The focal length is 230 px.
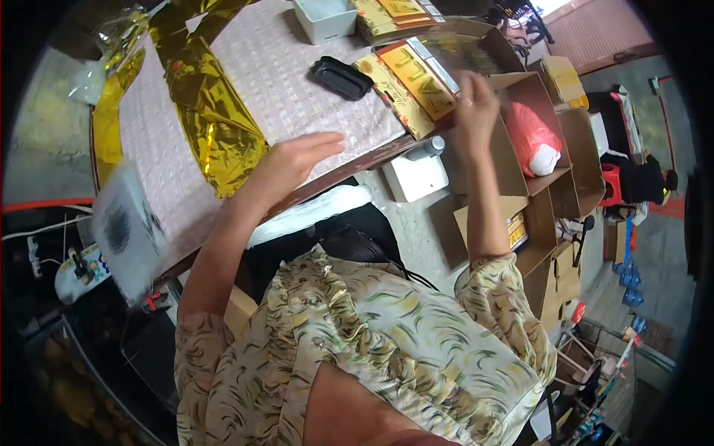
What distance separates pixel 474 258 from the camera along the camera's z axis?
365mm

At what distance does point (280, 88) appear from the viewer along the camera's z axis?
35.9cm

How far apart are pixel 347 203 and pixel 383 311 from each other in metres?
0.37

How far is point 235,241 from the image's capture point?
286mm

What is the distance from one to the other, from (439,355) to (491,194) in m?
0.27

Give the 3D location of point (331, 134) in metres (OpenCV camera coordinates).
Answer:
(-0.029, -0.128, 0.317)

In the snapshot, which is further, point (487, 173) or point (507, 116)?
point (507, 116)

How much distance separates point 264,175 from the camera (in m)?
0.28

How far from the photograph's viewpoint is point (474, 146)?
303 millimetres

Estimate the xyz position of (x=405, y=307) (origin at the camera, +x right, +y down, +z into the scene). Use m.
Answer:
(0.055, 0.089, 0.223)

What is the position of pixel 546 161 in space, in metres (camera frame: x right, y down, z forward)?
(0.788, -0.248, 0.654)

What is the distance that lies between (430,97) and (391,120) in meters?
0.10

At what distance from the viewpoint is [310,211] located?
1.832 ft

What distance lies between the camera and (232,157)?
1.179 ft

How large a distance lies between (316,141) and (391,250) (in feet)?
1.15

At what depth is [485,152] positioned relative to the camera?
12.06 inches

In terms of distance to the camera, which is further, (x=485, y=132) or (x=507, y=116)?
(x=507, y=116)

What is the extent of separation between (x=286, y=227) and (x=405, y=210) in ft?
2.38

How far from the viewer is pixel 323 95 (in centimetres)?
36.9

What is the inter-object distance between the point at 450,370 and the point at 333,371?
0.11 meters
